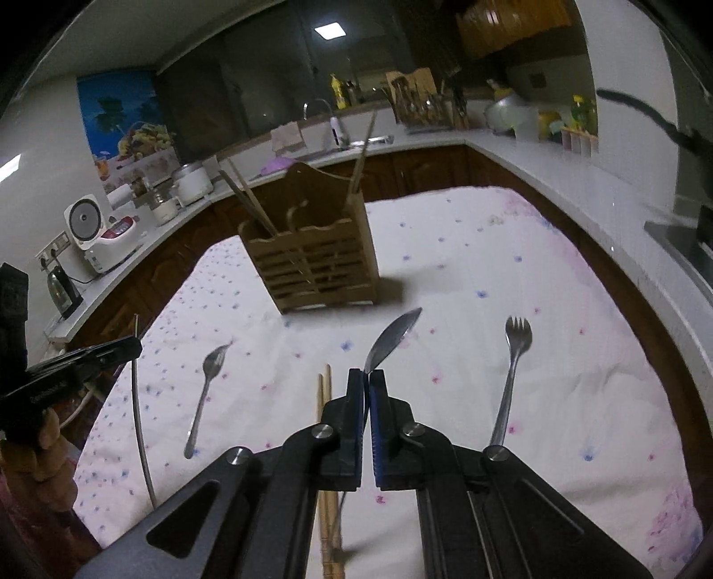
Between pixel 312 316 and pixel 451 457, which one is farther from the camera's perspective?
pixel 312 316

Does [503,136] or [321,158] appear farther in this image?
[321,158]

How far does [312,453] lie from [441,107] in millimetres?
1726

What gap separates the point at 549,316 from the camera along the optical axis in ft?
0.838

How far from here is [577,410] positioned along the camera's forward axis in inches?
6.67

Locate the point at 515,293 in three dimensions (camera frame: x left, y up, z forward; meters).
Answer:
(-0.186, 0.015, 0.297)

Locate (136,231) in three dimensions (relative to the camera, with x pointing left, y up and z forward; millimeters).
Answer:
(1090, 361, 959)

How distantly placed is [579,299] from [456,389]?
0.201 m

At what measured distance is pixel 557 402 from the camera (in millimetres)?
183

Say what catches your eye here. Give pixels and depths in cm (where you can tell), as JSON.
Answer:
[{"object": "steel spoon", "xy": [392, 338]}, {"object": "slatted wooden utensil holder", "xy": [314, 263], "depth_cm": 32.0}]

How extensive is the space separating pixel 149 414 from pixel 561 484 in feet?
1.533

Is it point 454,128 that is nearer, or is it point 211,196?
point 454,128

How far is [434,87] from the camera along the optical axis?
1194mm

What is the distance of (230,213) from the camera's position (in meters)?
1.401

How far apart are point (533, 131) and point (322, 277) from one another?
1.105 meters

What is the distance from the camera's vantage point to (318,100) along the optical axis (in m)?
1.462

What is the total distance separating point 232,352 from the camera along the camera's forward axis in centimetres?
33.6

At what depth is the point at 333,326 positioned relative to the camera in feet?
1.090
